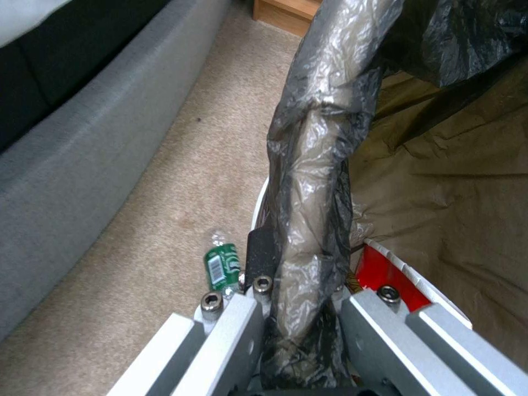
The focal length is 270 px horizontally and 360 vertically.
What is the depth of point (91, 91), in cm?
38.5
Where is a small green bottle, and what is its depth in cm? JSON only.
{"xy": [222, 267], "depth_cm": 42.5}
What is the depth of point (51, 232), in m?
0.366
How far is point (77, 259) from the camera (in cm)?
43.1
